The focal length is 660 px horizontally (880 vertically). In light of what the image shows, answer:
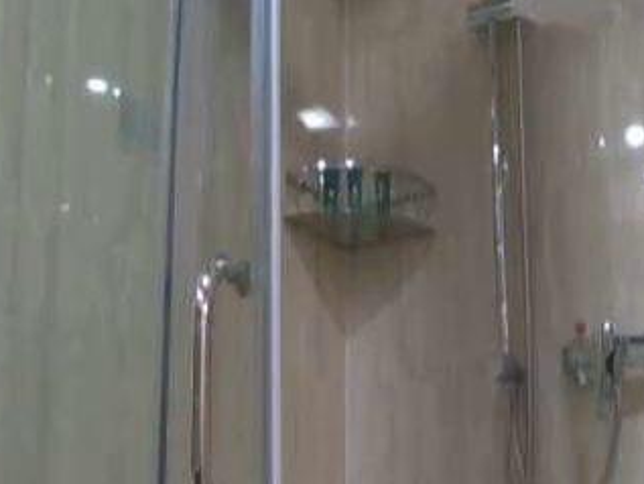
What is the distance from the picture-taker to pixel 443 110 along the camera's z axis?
1.328 metres

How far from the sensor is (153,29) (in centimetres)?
59.0

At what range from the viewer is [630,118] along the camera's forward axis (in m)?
1.106

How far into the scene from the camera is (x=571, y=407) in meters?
1.071

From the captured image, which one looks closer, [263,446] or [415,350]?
[263,446]

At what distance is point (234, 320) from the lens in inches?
19.65

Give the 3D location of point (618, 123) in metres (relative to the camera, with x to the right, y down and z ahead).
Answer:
(0.527, -0.161, 1.117)

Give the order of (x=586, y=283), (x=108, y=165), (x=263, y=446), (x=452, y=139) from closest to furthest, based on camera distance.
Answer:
1. (x=263, y=446)
2. (x=108, y=165)
3. (x=586, y=283)
4. (x=452, y=139)

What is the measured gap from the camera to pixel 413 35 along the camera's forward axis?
1402mm

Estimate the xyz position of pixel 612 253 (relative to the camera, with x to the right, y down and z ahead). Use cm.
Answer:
(50.3, 1.2, 108.1)

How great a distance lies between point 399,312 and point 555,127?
1.313 feet

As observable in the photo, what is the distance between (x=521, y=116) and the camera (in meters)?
1.218

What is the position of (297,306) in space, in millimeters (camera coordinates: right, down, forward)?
(-36, 89, 1262)

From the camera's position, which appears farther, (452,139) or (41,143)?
(452,139)

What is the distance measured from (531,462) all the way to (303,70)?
28.42 inches

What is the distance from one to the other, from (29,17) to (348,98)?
845 mm

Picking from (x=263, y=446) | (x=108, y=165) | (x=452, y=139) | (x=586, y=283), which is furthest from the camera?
(x=452, y=139)

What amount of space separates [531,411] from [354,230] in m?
0.438

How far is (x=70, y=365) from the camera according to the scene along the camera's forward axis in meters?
0.572

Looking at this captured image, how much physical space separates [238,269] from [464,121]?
87.9 cm

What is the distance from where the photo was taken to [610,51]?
114.8 centimetres

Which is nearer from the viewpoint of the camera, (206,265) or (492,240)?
(206,265)

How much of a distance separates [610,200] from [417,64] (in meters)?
0.469
